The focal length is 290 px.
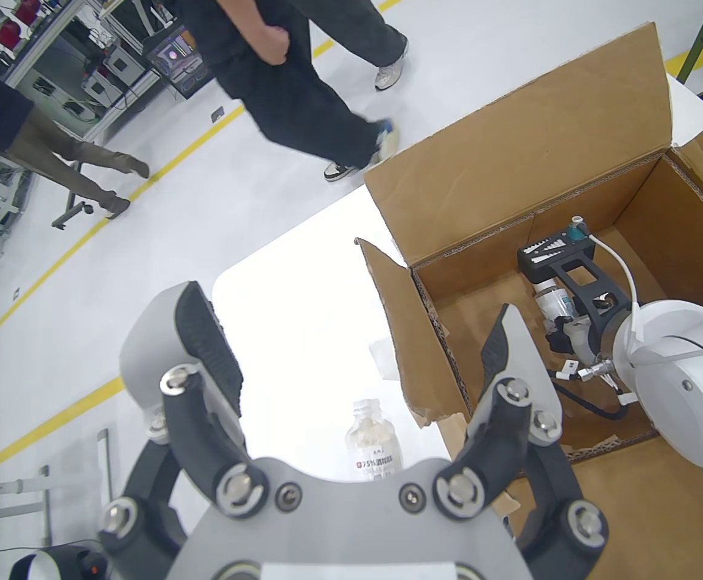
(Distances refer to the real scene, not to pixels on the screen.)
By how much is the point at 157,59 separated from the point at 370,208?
2695 mm

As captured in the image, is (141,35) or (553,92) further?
(141,35)

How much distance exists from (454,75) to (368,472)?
5.733 ft

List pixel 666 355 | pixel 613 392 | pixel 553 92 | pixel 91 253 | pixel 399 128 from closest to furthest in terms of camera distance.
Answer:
pixel 666 355 → pixel 553 92 → pixel 613 392 → pixel 399 128 → pixel 91 253

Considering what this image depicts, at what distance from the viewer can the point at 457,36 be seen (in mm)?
1494

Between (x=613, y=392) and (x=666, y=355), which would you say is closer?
(x=666, y=355)

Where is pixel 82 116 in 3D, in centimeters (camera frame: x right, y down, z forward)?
(-253.1, -163.6, 254.1)

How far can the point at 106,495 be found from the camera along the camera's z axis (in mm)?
1397

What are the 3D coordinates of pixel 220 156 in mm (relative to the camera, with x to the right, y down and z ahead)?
(-880, -896, 1933)

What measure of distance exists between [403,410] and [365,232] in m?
0.331

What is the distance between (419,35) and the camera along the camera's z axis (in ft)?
5.238

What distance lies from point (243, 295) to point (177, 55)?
2.598 m

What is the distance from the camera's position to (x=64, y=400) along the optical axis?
1799 mm

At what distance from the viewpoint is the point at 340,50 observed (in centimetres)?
180.9

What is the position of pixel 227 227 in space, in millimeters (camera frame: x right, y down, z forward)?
(-725, -365, 1694)

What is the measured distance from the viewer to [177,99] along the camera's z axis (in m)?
2.453

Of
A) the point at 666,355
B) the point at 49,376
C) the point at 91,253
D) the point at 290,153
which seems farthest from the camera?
the point at 91,253

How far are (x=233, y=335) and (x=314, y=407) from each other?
9.90 inches

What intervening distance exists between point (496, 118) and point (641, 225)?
10.53 inches

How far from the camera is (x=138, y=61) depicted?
7.716 ft

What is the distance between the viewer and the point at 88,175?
2740 millimetres

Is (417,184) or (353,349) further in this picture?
(353,349)

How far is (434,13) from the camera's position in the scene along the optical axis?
1612 mm
